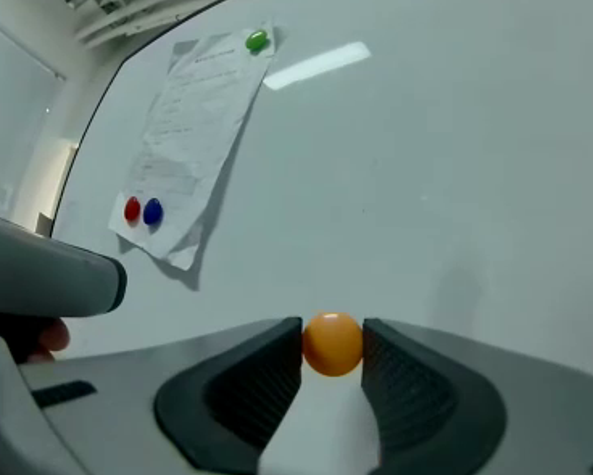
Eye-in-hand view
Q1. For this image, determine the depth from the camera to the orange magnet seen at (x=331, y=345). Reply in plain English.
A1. Its depth is about 11.1 cm.

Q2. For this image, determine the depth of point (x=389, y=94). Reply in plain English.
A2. Its depth is about 14.8 cm.

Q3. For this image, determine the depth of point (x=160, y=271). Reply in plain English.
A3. Its depth is about 23.0 cm.

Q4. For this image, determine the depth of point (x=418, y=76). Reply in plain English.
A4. Its depth is about 13.8 cm.

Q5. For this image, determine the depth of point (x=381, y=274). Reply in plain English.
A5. Its depth is about 13.3 cm.

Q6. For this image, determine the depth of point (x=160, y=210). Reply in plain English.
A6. Its depth is about 24.3 cm.

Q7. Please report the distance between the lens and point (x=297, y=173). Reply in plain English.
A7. Close to 17.3 cm.

